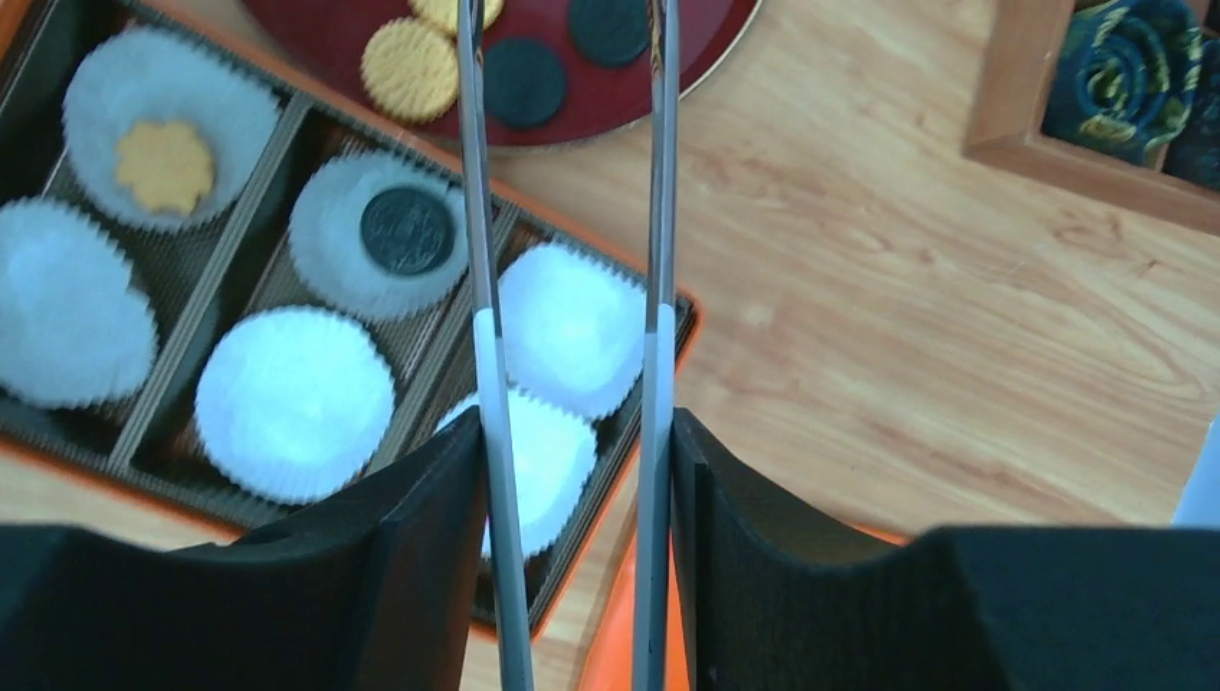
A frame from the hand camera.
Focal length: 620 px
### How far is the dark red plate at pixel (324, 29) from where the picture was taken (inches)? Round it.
12in

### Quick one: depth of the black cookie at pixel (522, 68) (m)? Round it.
0.32m

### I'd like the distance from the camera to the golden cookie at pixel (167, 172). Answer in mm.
291mm

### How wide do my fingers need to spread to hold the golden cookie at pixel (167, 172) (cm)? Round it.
4cm

